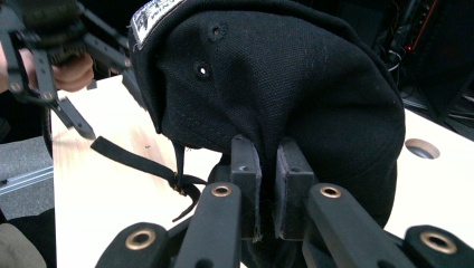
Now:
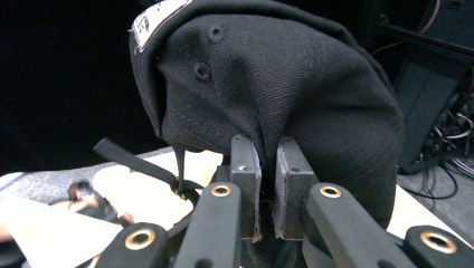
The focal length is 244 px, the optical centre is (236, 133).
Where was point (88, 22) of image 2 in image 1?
out of view
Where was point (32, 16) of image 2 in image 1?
out of view
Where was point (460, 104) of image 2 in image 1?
[389, 40]
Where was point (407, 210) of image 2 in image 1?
hidden
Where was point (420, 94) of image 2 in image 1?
[356, 31]
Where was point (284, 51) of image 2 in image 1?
moved
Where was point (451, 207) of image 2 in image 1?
hidden
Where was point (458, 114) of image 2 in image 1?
[390, 51]
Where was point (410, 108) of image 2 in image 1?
hidden
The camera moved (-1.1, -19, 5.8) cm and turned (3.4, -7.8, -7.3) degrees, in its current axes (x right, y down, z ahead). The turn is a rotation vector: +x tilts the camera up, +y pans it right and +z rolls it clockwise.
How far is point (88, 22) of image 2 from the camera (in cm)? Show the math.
Same point in image 1: out of view, so can't triangulate
Estimated depth ≈ 89.3 cm
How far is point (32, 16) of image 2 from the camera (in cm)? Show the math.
Same point in image 1: out of view, so can't triangulate
Estimated depth ≈ 82.8 cm
